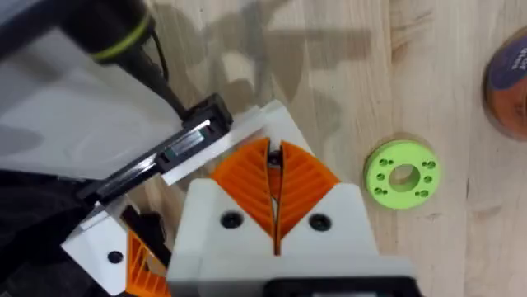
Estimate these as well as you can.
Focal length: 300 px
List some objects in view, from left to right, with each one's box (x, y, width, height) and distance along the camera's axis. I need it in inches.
green plastic ring: [364, 140, 77, 70], 14.2 in
orange jar: [485, 28, 42, 112], 11.9 in

